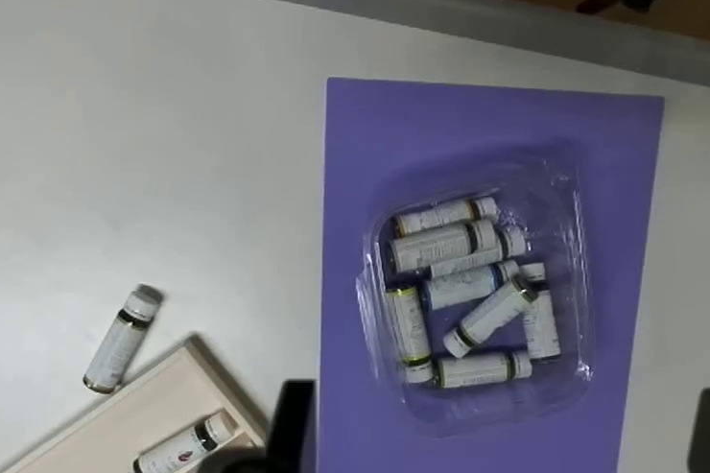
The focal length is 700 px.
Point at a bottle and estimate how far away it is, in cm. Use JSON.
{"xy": [128, 330], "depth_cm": 52.3}
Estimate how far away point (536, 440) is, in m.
0.603
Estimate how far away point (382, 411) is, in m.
0.576
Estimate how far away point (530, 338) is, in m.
0.555
